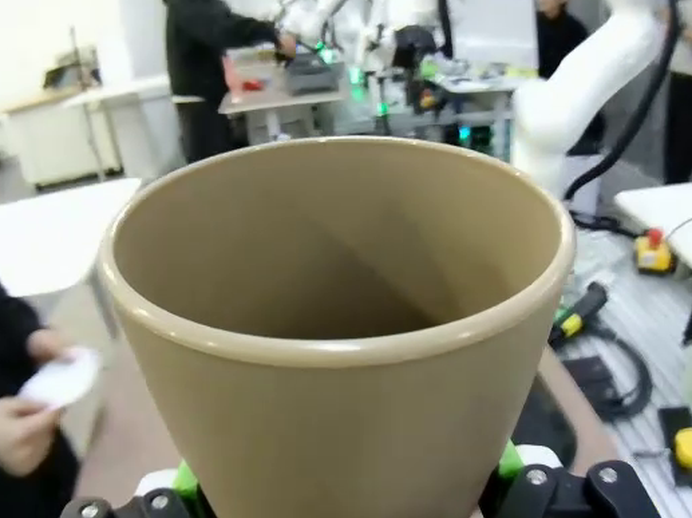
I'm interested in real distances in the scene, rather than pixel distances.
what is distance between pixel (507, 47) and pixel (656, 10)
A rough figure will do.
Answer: 158cm
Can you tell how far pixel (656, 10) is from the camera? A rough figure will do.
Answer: 66cm
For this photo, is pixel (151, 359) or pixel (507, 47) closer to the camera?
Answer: pixel (151, 359)
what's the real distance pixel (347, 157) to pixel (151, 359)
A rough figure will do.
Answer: 7cm
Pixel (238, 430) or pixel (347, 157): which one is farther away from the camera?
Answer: pixel (347, 157)
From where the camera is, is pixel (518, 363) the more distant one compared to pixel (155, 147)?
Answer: no
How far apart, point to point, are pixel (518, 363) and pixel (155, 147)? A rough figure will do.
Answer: 411cm
